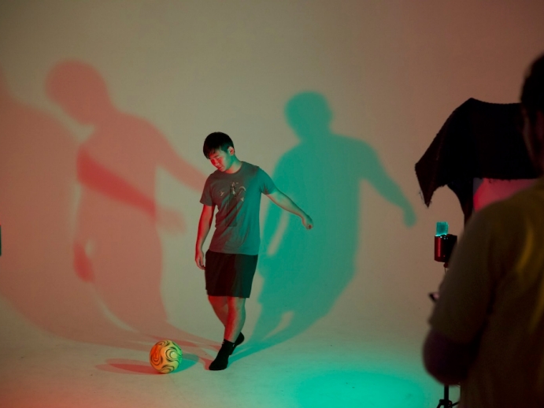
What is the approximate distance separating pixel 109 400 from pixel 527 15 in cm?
497

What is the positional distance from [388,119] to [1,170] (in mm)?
3761

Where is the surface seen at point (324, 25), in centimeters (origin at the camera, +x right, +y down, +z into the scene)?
(52, -176, 507)

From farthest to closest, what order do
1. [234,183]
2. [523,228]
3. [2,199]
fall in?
[2,199] > [234,183] > [523,228]

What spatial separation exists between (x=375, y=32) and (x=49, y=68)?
10.5 feet

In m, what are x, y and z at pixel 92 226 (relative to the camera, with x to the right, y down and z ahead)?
(-1.73, 0.22, 5.03)

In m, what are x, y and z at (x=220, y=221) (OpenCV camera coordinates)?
(-0.36, 0.12, 3.63)

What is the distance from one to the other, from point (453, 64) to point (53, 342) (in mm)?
4408

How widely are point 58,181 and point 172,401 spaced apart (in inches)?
113

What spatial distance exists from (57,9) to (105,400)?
149 inches

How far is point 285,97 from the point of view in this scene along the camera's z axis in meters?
5.06

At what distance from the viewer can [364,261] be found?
515cm

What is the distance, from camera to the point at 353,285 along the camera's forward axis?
5.09 m

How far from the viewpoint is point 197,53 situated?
16.5 ft

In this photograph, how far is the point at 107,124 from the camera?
197 inches

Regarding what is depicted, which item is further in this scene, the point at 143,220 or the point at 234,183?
the point at 143,220

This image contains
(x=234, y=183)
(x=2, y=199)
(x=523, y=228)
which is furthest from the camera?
(x=2, y=199)

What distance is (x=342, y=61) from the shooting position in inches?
201

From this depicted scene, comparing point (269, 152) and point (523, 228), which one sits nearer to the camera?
point (523, 228)

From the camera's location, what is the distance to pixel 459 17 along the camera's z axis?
5.03 meters

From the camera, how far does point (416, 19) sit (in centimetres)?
506

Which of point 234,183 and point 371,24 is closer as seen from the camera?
point 234,183

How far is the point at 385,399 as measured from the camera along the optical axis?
9.85ft
